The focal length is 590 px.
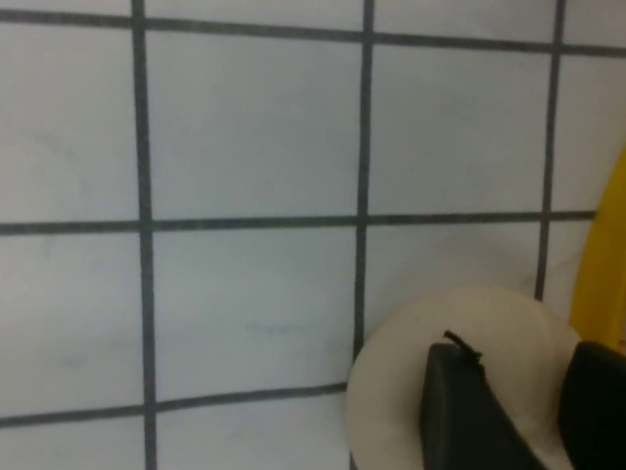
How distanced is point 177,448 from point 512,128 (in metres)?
0.10

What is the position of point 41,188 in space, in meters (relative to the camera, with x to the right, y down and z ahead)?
(-0.052, -0.009, 0.111)

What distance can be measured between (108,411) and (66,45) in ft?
0.24

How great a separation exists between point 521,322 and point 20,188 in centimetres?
10.6

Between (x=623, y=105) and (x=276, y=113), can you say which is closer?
(x=276, y=113)

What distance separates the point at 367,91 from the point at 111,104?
0.05 metres

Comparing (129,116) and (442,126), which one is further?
(442,126)

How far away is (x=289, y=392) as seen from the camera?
0.437 ft

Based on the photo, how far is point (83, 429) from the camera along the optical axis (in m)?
0.12

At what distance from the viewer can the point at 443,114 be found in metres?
0.14

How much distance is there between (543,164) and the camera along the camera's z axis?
0.14m

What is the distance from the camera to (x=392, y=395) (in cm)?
12.8

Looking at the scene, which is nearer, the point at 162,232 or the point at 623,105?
the point at 162,232

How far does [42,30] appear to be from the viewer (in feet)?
0.35

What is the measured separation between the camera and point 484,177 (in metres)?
0.14

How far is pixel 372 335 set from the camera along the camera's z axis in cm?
13.6

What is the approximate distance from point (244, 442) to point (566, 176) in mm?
99

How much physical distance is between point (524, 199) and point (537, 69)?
30 millimetres

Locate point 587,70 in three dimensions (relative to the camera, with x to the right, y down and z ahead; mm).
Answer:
(65, -39, 145)

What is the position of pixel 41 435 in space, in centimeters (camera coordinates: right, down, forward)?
(-5.5, 4.1, 11.8)

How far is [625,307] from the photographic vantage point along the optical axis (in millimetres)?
138
